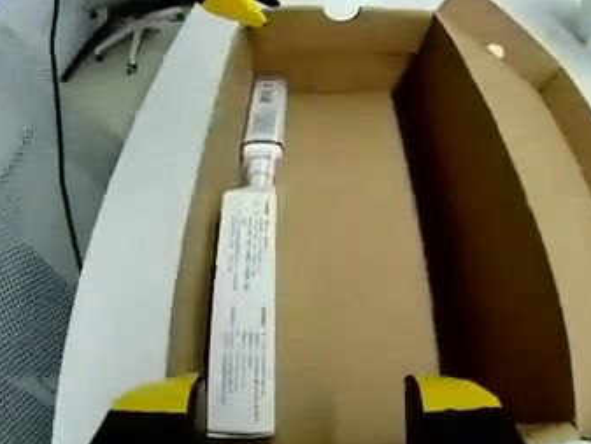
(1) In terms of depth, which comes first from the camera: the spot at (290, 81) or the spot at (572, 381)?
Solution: spot at (572, 381)
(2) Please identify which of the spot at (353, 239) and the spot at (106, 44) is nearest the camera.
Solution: spot at (353, 239)
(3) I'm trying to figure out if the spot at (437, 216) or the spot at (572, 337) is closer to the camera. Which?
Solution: spot at (572, 337)
